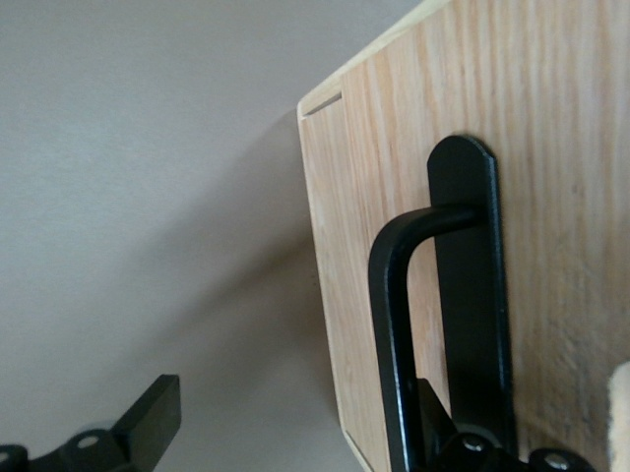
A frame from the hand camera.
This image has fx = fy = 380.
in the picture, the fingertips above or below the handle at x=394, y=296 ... Below.
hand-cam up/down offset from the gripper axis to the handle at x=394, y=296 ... 4.4 cm up.
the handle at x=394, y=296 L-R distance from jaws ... 3.5 cm right.
